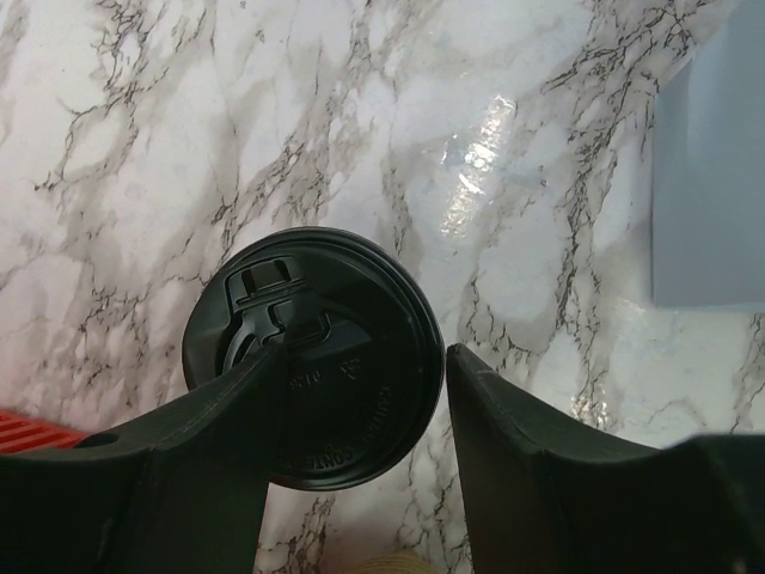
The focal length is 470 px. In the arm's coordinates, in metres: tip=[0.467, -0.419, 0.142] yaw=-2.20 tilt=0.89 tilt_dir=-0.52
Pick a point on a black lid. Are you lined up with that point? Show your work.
Black lid: at (314, 289)
Where the gripper would land if it went straight down: (365, 351)
Offset right in the picture ≈ -0.016 m
Offset up in the picture ≈ 0.020 m
Picture right, in the arm's axes = (cos(yaw), sin(yaw)) = (cos(-2.20), sin(-2.20)) = (-0.589, -0.808)
Picture up, in the arm's axes = (-sin(yaw), cos(yaw)) = (0.808, -0.589)
Move = offset right × picture right + offset up × picture up = -0.016 × (-0.589, -0.808) + 0.020 × (0.808, -0.589) = (0.026, 0.001) m
Target = tip + move = (0.467, -0.419) + (0.026, 0.001) = (0.493, -0.418) m
Length of the move = √(0.026² + 0.001²) = 0.026 m
Lined up (within 0.02 m)? 0.026 ≥ 0.02, so no
